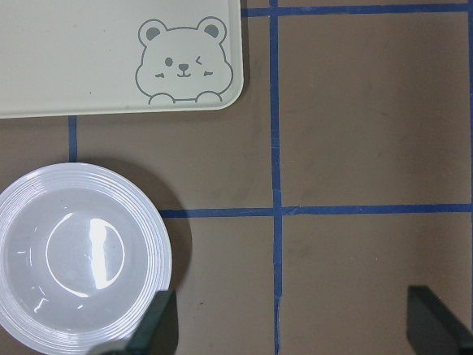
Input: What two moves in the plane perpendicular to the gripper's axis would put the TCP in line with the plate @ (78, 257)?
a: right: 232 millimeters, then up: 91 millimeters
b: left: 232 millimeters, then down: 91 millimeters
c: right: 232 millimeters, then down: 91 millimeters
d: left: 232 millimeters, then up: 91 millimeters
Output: b: left: 232 millimeters, then down: 91 millimeters
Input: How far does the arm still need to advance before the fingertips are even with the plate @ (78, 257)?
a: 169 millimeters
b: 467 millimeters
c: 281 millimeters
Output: c: 281 millimeters
